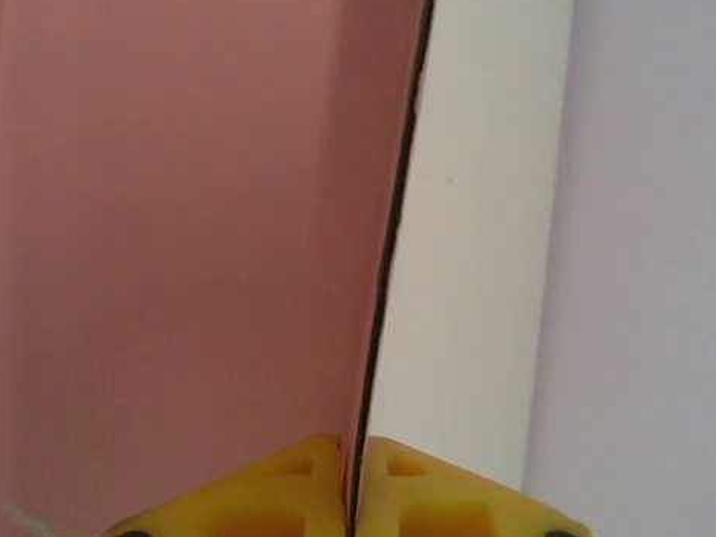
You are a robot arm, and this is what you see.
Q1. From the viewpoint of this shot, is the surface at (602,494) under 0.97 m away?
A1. yes

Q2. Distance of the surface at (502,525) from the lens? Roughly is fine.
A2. approx. 0.07 m

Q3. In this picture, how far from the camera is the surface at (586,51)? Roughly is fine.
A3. approx. 0.45 m

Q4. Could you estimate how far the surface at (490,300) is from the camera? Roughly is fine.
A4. approx. 0.38 m

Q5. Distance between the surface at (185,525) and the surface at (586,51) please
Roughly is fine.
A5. approx. 0.47 m

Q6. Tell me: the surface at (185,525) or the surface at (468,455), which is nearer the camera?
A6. the surface at (185,525)

